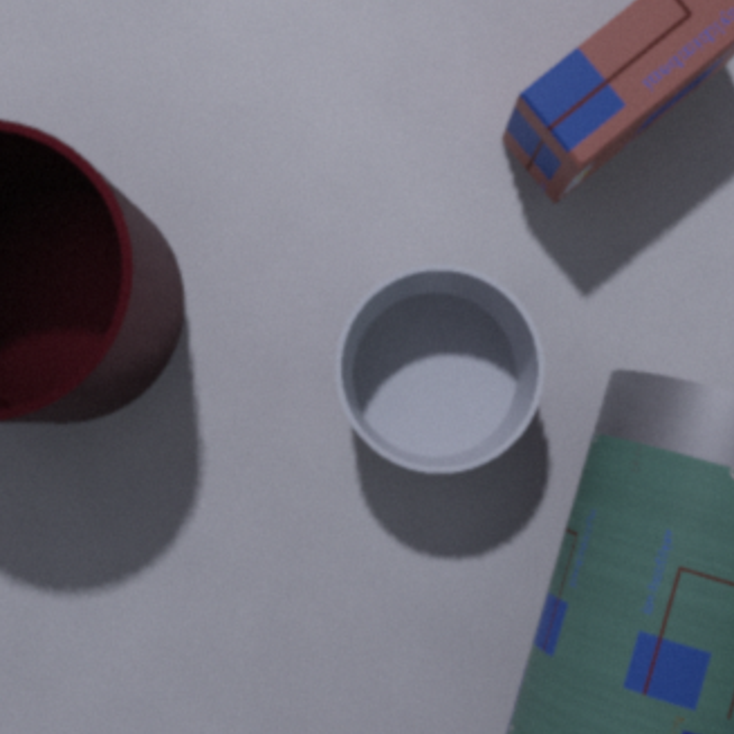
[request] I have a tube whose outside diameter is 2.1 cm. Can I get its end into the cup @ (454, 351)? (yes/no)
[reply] Yes
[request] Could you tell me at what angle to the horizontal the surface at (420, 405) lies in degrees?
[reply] 0
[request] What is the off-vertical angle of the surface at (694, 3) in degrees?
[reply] 90
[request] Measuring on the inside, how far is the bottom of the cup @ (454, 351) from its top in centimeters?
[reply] 2.8
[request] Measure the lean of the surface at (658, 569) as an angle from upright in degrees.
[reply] 65
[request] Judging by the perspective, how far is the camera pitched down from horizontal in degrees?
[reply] 87
